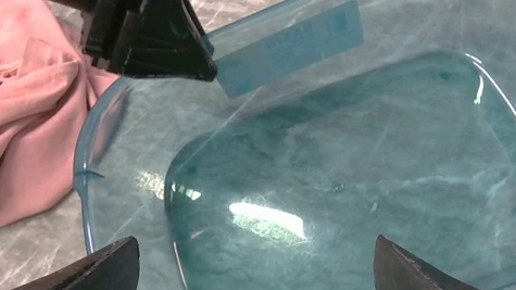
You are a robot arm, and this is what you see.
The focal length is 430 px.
The off-center distance of the cloth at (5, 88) from the gripper centerline is 26 cm left.
The along-axis distance from the fingertips to the cloth works out to 27 cm.
